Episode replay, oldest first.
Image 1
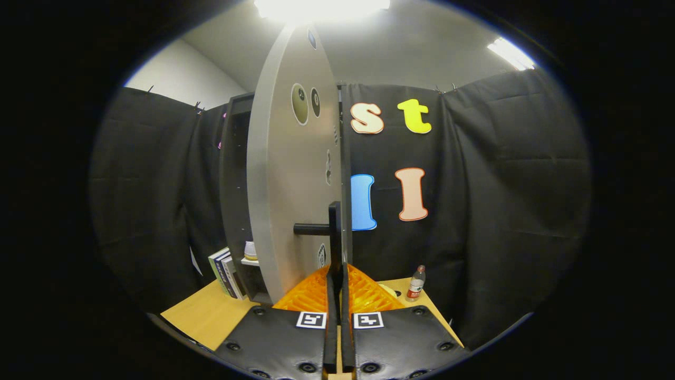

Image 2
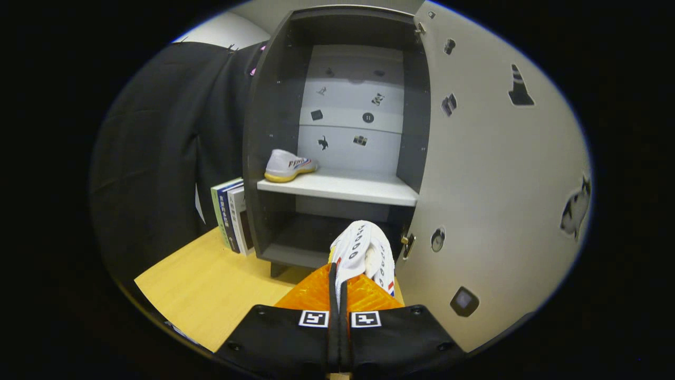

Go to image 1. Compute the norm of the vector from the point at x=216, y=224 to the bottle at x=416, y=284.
611 millimetres

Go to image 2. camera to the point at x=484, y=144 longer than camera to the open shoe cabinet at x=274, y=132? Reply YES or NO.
NO

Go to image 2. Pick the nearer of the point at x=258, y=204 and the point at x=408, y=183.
the point at x=258, y=204

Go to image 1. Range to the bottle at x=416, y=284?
305 millimetres

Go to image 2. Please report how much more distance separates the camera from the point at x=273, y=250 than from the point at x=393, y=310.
300 millimetres

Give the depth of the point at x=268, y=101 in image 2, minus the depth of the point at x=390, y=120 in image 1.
-117 millimetres

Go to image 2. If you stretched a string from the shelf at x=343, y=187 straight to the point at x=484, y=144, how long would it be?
269 millimetres

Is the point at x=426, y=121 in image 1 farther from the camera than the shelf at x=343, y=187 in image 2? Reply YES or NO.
YES

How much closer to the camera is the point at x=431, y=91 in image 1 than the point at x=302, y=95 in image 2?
87 millimetres

